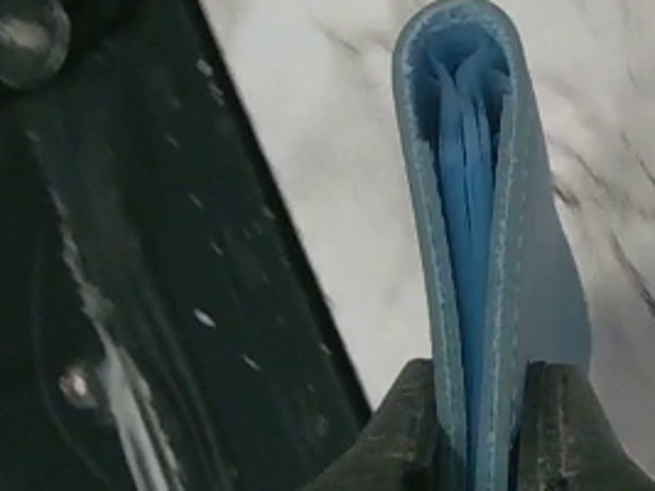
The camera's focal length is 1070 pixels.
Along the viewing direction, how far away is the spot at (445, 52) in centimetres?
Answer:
I'd estimate 13cm.
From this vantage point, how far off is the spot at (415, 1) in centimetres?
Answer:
About 27cm from the camera.
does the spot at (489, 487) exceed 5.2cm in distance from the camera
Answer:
Yes.
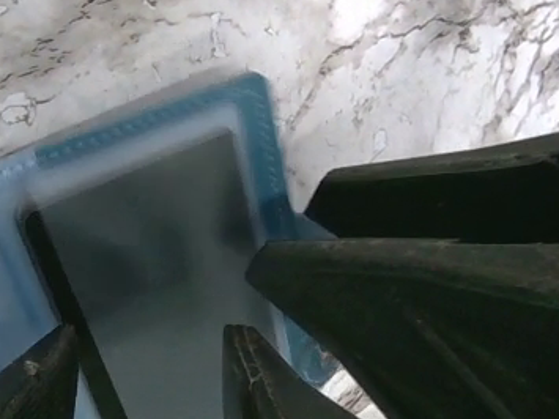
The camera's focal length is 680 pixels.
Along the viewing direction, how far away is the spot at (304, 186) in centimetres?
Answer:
I'd estimate 22cm.
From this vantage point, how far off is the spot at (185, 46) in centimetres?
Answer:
About 18cm from the camera.
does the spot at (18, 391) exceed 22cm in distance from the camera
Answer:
No.
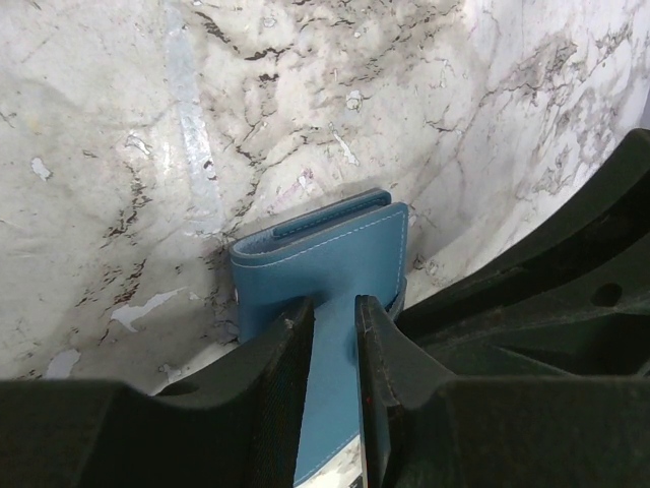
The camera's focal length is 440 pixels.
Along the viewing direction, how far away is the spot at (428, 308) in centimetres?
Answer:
I'd estimate 18cm.
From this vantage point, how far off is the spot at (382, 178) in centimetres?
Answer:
About 18cm from the camera.
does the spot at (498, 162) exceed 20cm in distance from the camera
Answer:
Yes.
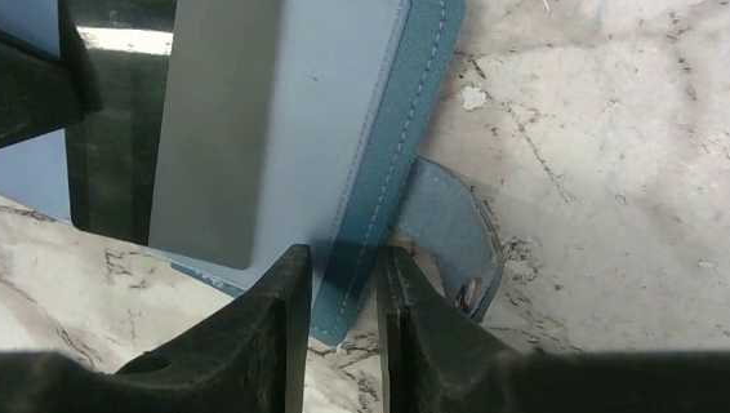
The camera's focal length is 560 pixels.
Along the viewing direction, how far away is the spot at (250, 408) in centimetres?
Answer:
I'd estimate 7cm.
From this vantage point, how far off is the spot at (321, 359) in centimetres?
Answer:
About 18cm from the camera.
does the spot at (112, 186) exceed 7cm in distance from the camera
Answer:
Yes.
